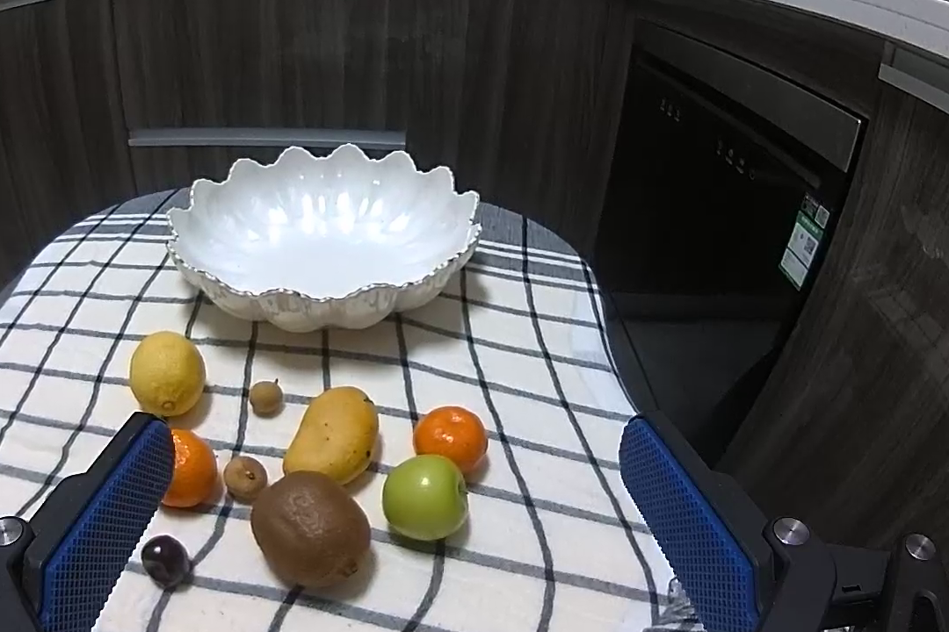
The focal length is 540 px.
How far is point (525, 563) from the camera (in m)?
0.26
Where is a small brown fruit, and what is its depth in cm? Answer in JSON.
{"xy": [246, 477], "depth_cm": 28.7}
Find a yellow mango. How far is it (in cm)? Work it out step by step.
Pixel: (336, 435)
Endpoints: (298, 426), (377, 442)
Size in the image = √((377 - 298)² + (442 - 426)²) = 81 px
Actual size ≈ 4.9 cm
Depth = focal length · actual size / size in the image = 540 · 4.9 / 81 = 32.7 cm
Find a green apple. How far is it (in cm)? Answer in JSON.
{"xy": [426, 497], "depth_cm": 26.1}
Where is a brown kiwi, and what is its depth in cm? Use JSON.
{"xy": [310, 527], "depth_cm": 23.5}
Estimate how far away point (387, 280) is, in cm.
49.7
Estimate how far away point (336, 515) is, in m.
0.24
